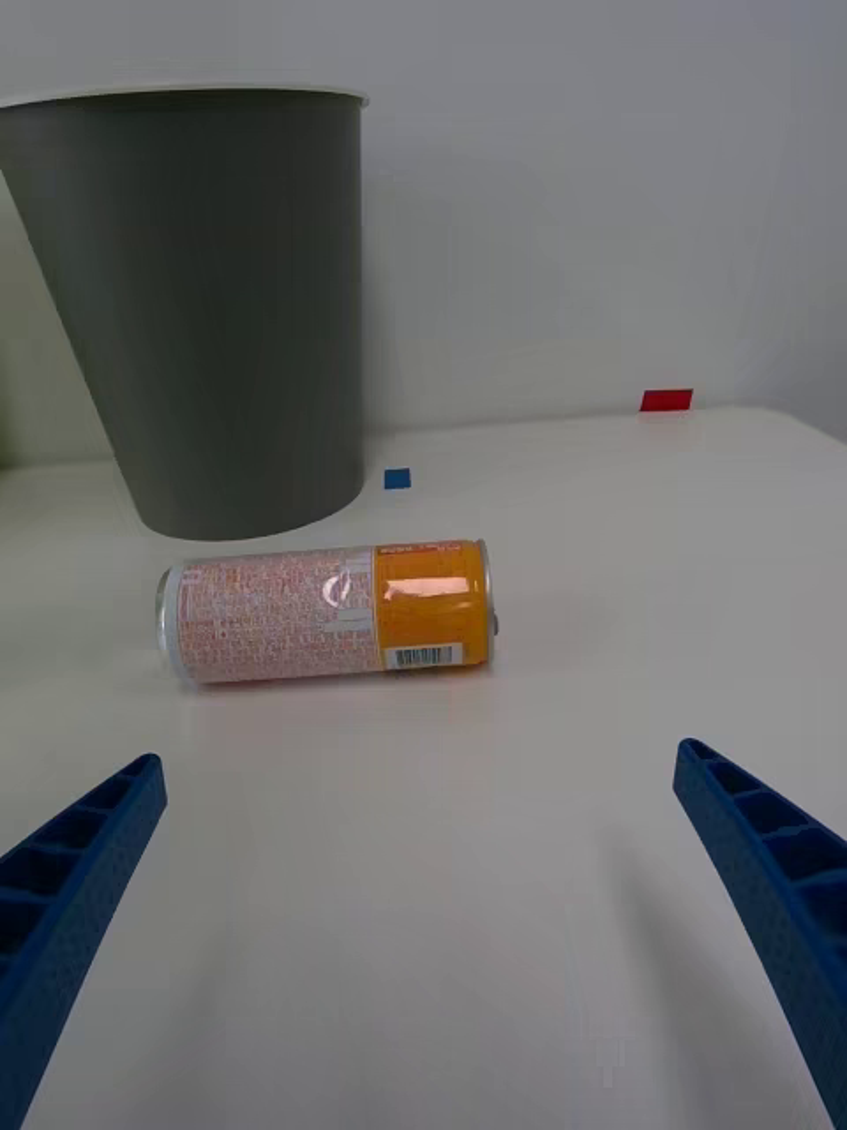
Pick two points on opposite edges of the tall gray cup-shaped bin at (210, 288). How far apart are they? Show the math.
Physical size: about 23.4 cm
Edge pixels: (181, 90), (181, 537)
Size in pixels = 537 - 90 = 447 px
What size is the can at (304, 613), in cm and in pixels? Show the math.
Physical size: about 13.1 cm
Edge pixels: (158, 625), (491, 600)
Size in pixels = sqrt((491 - 158)^2 + (625 - 600)^2) = 334 px
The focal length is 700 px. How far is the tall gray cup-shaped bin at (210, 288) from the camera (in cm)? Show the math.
Distance = focal length * physical size / size in pixels = 700 * 23.4 / 447 = 36.6 cm
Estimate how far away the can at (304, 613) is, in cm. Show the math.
Distance = focal length * physical size / size in pixels = 700 * 13.1 / 334 = 27.5 cm
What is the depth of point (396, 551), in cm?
28.5
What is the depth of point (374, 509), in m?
0.45
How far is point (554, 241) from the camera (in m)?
0.53
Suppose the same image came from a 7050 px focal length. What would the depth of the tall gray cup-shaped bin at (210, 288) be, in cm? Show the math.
Distance = focal length * physical size / size in pixels = 7050 * 23.4 / 447 = 369.1 cm
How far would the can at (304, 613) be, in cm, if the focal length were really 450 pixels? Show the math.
Distance = focal length * physical size / size in pixels = 450 * 13.1 / 334 = 17.6 cm
